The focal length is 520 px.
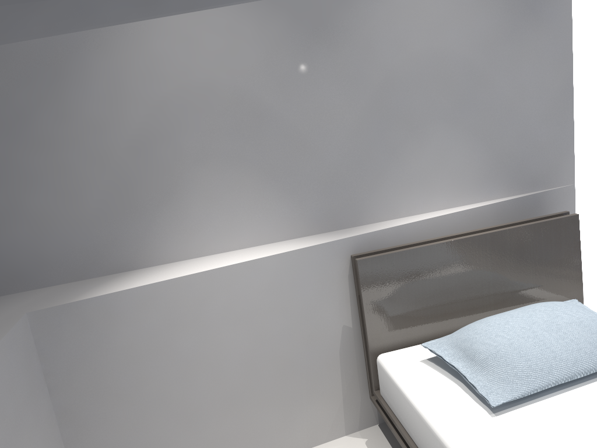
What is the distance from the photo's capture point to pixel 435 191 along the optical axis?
2336 mm

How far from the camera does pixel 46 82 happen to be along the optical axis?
1913 mm

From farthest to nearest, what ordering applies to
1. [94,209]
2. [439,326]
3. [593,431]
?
[439,326] > [94,209] > [593,431]

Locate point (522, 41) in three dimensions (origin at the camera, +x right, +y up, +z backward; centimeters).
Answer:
(99, 80, -228)

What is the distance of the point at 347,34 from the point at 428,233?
0.90 meters

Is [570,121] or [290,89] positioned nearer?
[290,89]

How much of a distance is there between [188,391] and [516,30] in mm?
2059

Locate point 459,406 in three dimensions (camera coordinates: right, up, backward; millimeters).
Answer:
(534, -605, -1711)

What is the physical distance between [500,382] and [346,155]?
1.07m

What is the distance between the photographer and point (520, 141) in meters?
2.38

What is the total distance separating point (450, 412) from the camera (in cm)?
169

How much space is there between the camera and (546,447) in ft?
4.83

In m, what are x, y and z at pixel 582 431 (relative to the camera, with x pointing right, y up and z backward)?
(0.83, -0.61, -1.52)

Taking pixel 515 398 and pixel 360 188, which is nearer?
pixel 515 398

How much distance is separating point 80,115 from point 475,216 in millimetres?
1709

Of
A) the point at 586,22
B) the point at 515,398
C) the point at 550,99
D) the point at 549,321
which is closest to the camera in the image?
the point at 515,398

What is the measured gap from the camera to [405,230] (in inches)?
87.6

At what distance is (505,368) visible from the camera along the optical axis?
5.66 feet

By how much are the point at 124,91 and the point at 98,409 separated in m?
1.20

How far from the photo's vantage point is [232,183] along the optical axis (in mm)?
2134

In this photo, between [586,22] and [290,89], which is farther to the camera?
[586,22]

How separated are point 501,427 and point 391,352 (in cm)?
60

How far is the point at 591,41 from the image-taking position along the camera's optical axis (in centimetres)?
345
